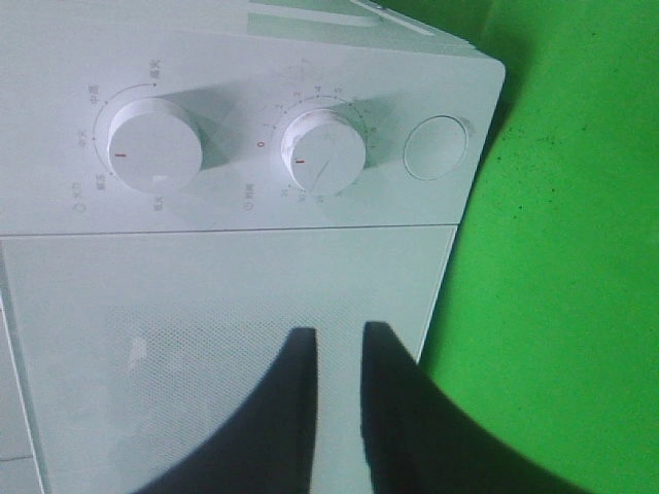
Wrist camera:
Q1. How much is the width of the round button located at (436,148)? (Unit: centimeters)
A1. 3 cm.

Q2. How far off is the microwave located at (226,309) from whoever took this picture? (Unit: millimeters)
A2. 287 mm.

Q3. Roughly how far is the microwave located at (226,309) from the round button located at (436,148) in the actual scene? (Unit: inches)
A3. 6 in.

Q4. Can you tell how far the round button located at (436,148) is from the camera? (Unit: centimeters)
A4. 26 cm.

